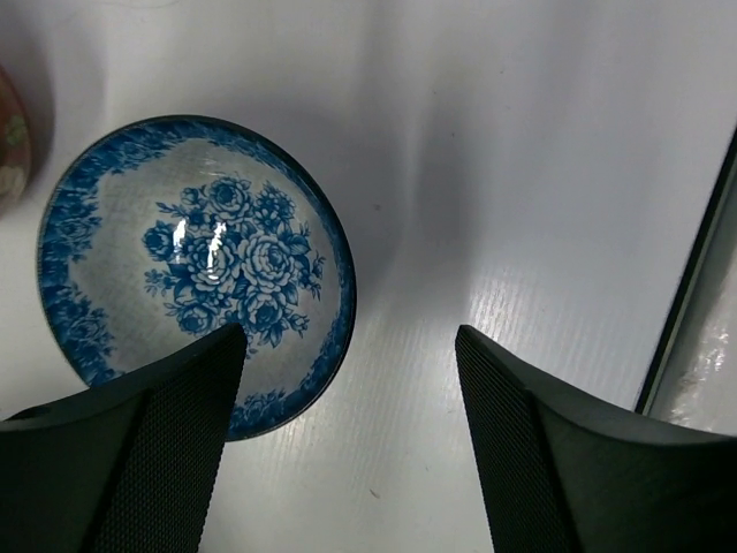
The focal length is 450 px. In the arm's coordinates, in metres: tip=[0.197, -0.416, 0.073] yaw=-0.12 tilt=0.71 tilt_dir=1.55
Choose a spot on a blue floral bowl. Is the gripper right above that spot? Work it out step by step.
Blue floral bowl: at (185, 227)
Going straight down, the gripper lands at: (352, 326)
Error right in the image: about -0.079 m
Error up in the image: about 0.031 m
Image right, in the arm's axes = (cos(yaw), sin(yaw)) = (cos(-0.12), sin(-0.12)) = (0.993, -0.120)
Image up, in the arm's axes = (-sin(yaw), cos(yaw)) = (0.120, 0.993)
Move = error right * image right + error up * image up = -0.079 * (0.993, -0.120) + 0.031 * (0.120, 0.993) = (-0.075, 0.040) m
Target = tip + move = (0.197, -0.416) + (-0.075, 0.040) = (0.122, -0.376) m
Length of the move = sqrt((-0.075)^2 + 0.040^2) = 0.085 m
Lined up (within 0.02 m)? 0.085 >= 0.02, so no
